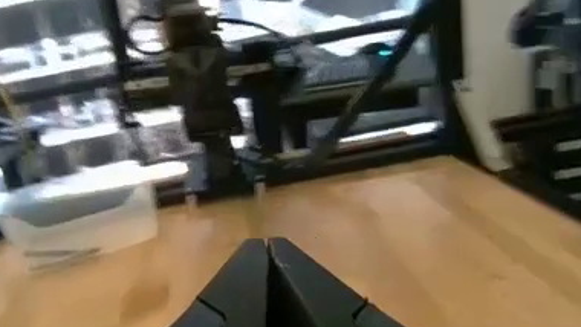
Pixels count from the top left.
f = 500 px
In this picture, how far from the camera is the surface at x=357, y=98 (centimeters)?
75.4 centimeters.
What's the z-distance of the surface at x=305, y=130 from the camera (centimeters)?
114.1 centimeters.
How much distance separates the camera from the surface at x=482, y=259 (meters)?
0.492 meters.
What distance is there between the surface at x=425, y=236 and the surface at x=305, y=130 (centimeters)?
61.9 centimeters.
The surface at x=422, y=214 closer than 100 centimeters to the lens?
Yes.
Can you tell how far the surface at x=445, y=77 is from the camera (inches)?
30.0 inches.
